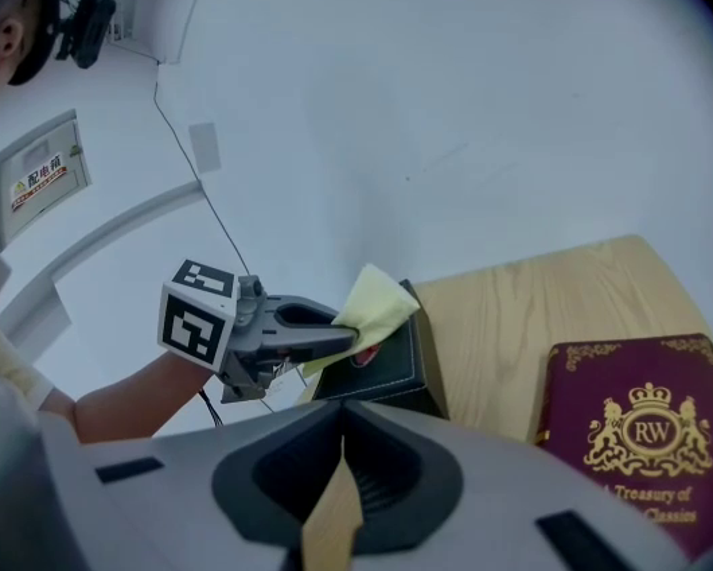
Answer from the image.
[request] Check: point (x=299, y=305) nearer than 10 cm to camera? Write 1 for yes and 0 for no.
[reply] 0
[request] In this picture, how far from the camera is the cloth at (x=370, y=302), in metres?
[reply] roughly 0.215 m
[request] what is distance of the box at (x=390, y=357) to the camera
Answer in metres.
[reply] roughly 0.193 m
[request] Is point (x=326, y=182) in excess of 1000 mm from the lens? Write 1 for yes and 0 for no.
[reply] 0
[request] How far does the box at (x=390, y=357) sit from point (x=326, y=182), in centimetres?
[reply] roughly 46.3 cm
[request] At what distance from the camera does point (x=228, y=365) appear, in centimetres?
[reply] roughly 15.2 cm
